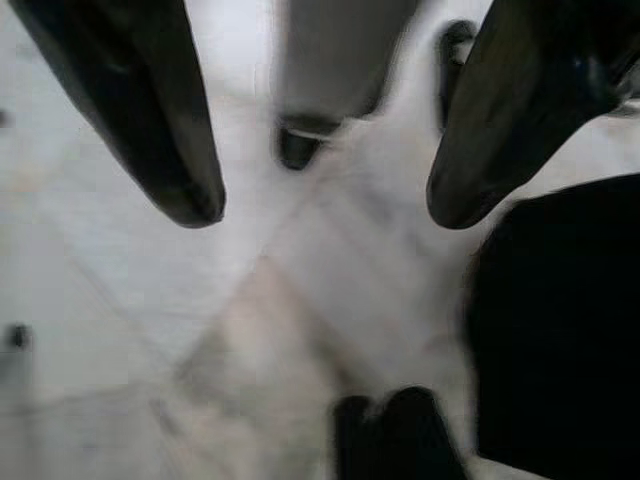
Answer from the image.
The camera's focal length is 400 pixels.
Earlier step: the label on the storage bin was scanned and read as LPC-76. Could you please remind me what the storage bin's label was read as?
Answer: The storage bin's label was read as LPC-76.
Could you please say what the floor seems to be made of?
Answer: The floor seems to be made of marble or similar stone tiles.
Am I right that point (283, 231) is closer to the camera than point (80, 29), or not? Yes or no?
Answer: No
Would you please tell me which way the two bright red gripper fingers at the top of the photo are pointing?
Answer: The gripper fingers are actually dark rather than bright red, and they point downwards in the photo.
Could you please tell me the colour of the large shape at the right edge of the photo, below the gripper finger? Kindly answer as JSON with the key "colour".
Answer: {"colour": "black"}
